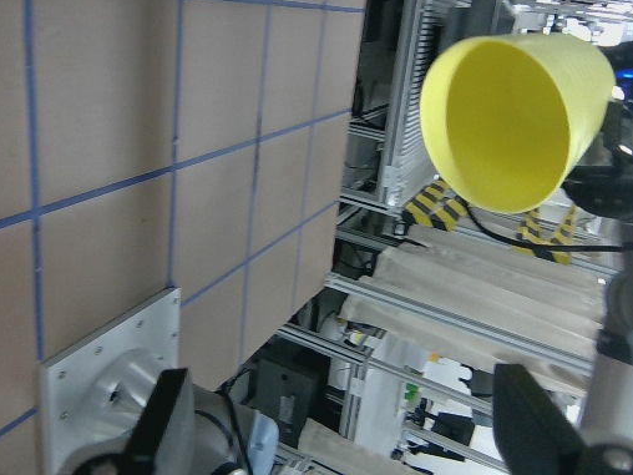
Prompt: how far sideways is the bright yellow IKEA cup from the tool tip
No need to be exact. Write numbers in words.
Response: twelve centimetres right

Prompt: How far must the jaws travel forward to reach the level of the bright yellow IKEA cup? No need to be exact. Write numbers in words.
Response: twenty-one centimetres

